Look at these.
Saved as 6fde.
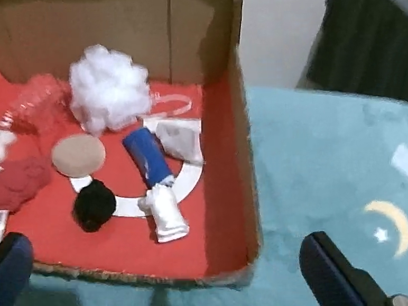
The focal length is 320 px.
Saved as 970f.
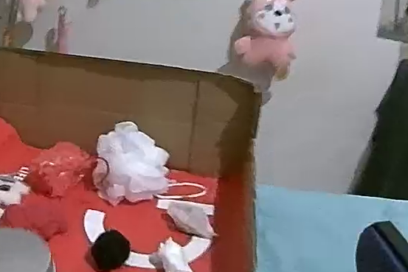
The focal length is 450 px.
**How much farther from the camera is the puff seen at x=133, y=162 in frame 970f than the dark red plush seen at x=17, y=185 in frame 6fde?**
22.8 cm

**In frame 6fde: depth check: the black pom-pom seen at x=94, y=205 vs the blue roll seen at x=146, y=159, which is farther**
the blue roll

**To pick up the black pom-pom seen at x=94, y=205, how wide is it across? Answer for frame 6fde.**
4.0 cm

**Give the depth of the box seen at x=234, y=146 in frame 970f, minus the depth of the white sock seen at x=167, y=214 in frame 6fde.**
30.4 cm

